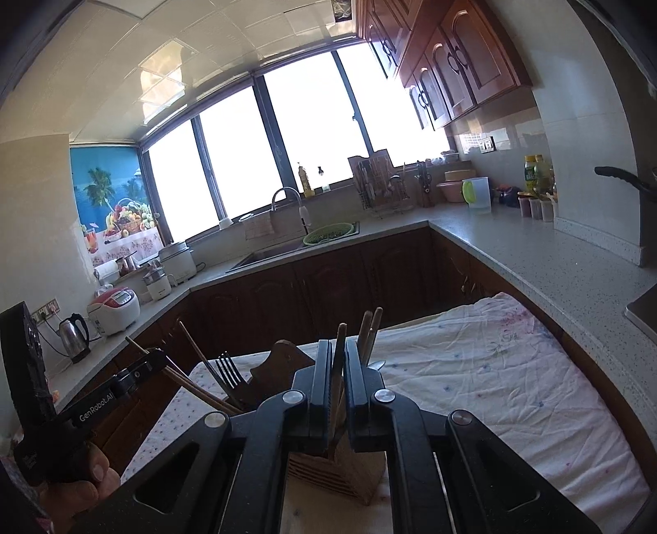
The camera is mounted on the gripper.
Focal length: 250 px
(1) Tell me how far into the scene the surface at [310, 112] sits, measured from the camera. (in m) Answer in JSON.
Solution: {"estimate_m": 1.63}
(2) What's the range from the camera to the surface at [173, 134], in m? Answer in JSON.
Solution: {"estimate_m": 1.71}
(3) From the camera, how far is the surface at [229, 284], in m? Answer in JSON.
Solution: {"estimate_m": 1.36}
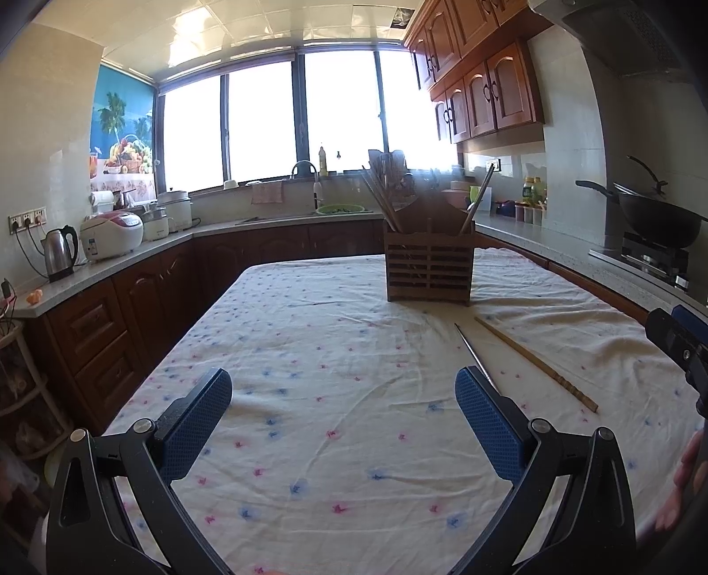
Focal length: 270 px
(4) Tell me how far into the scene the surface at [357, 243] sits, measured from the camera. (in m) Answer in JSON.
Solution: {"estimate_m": 1.49}
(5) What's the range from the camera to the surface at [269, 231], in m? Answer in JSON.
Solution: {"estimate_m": 1.46}
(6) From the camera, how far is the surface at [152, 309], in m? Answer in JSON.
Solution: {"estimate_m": 1.05}
